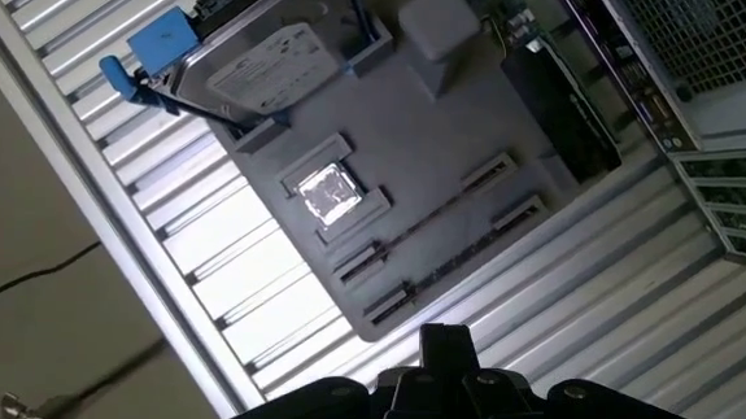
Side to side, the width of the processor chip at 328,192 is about 3.7 cm.
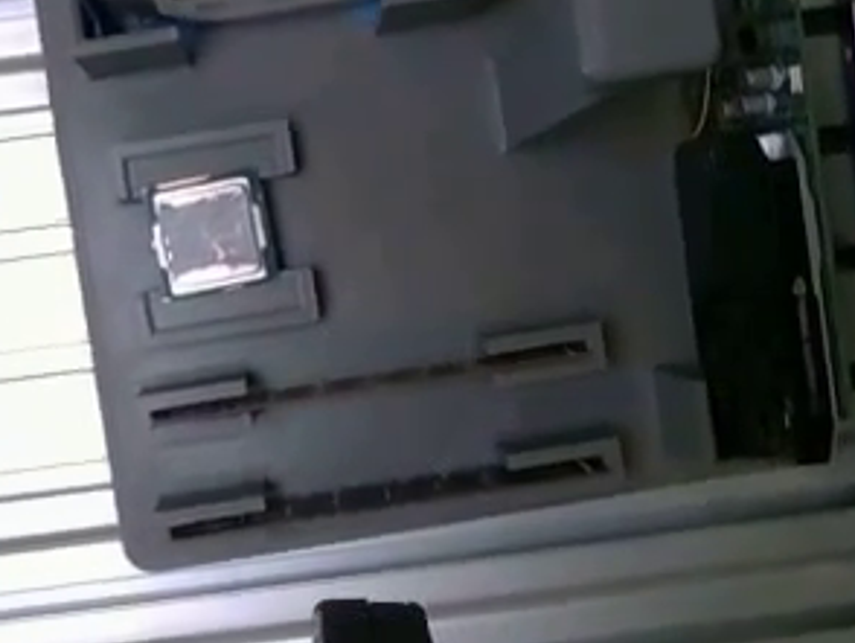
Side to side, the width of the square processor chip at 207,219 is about 3.5 cm.
